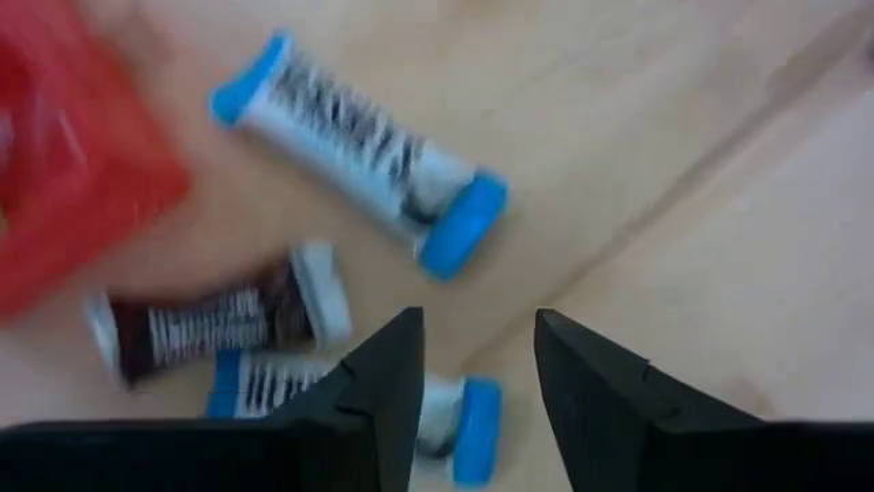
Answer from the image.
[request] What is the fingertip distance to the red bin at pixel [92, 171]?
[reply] Roughly 3.9 inches.
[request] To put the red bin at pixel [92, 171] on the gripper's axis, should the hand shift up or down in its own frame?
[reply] Up.
